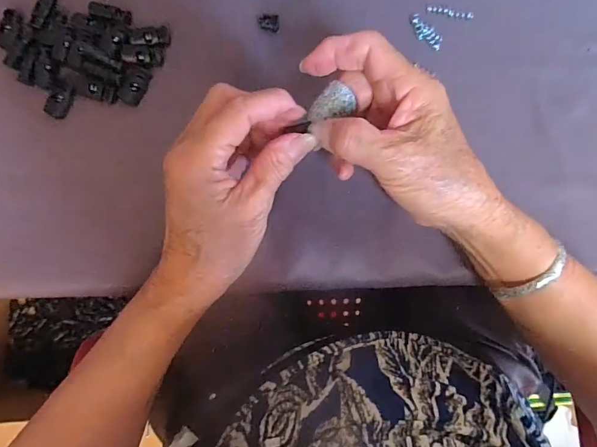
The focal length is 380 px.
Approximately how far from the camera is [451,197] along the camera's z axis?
213 millimetres

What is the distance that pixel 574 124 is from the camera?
313 mm

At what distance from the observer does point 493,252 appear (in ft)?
0.771

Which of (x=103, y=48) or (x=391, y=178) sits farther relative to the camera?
(x=103, y=48)

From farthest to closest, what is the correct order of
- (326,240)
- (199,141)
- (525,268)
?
1. (326,240)
2. (525,268)
3. (199,141)

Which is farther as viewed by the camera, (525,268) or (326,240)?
(326,240)

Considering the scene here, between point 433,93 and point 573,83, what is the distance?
19.0cm

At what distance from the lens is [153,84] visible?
300mm

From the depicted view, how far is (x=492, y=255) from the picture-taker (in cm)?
23.8

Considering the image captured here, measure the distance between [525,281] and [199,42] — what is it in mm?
290

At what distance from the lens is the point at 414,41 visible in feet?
1.029

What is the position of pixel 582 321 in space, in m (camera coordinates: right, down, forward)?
(0.181, 0.063, 0.233)

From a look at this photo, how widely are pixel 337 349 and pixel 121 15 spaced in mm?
302

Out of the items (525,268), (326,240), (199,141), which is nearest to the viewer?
(199,141)

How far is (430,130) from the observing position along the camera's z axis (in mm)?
213

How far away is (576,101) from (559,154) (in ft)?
0.164

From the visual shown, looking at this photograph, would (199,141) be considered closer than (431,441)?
Yes

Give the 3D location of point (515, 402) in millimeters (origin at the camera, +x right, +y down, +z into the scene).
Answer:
(177, 146, 299)

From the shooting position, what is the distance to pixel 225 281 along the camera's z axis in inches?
8.94

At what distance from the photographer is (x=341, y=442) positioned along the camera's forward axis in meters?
0.241

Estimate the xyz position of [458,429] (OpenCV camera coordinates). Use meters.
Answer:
(0.107, 0.138, 0.246)

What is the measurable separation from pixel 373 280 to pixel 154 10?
0.867 ft

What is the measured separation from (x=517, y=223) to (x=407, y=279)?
0.309ft
